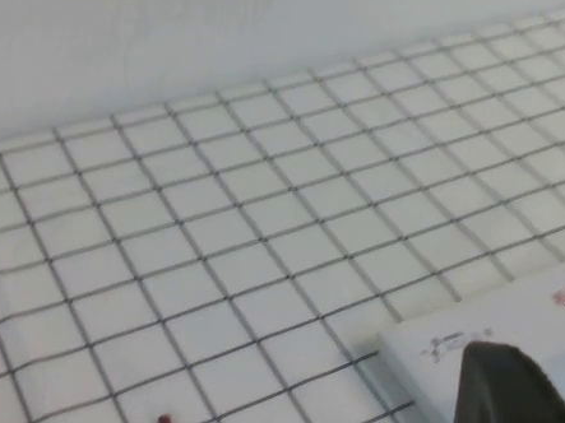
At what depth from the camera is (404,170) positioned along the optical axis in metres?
0.614

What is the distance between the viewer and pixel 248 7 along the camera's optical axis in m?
0.636

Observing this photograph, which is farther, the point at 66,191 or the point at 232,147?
the point at 232,147

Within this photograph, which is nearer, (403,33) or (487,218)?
(487,218)

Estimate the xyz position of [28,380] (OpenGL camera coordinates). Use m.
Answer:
(-0.147, -0.098, -0.442)

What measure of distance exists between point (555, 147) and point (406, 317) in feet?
0.796

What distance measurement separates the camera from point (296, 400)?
1.479 feet

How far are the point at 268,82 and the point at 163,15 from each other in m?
0.119

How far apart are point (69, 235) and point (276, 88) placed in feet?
0.787

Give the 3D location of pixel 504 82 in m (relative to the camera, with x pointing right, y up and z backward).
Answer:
(0.202, 0.118, -0.719)

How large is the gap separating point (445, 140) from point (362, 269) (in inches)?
6.74

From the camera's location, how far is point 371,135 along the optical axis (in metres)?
0.642

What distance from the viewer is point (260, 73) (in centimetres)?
68.6

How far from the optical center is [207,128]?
628 millimetres

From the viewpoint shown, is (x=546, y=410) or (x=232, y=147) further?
(x=232, y=147)

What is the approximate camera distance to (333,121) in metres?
0.651

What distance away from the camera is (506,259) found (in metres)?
0.552

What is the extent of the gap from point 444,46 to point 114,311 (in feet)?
1.429

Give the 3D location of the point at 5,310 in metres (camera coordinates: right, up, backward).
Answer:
(-0.172, -0.062, -0.476)

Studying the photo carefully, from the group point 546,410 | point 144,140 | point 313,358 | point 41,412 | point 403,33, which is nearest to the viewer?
point 546,410

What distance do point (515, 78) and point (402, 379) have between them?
0.375 meters

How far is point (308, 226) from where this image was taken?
0.557m

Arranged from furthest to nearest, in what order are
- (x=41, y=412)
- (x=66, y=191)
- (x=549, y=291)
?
(x=66, y=191)
(x=549, y=291)
(x=41, y=412)
